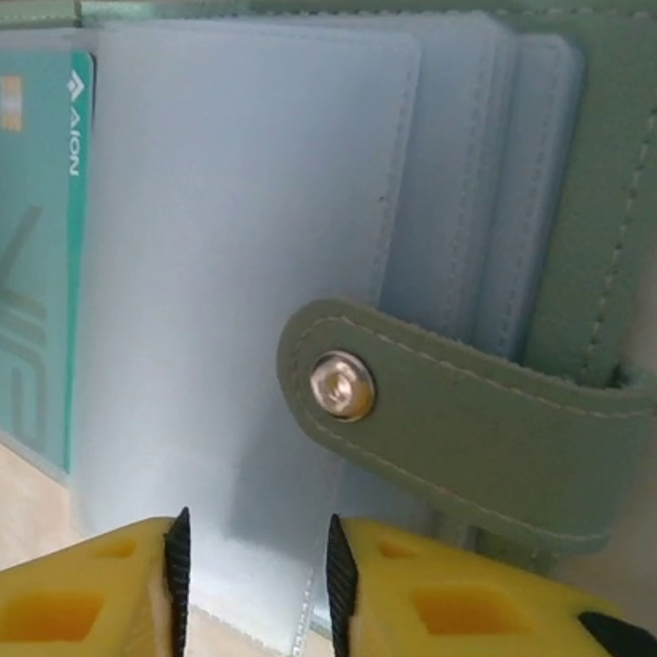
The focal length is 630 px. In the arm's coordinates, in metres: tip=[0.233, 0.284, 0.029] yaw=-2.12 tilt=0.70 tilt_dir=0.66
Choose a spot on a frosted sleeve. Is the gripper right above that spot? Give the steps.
Frosted sleeve: pixel (238, 273)
Where the gripper would land: (283, 528)
Gap right in the image ≈ -0.009 m
Gap up in the image ≈ 0.039 m
Image right, in the arm's axes = (cos(yaw), sin(yaw)) = (cos(-2.12), sin(-2.12)) = (-0.522, -0.853)
Image up, in the arm's axes = (-sin(yaw), cos(yaw)) = (0.853, -0.522)
Move = gap right * image right + gap up * image up = -0.009 * (-0.522, -0.853) + 0.039 * (0.853, -0.522) = (0.038, -0.013) m
New position = tip + move = (0.233, 0.284) + (0.038, -0.013) = (0.271, 0.271) m
Length of the move = sqrt(0.038^2 + (-0.013)^2) = 0.040 m
Lined up (within 0.02 m)? 0.040 >= 0.02, so no
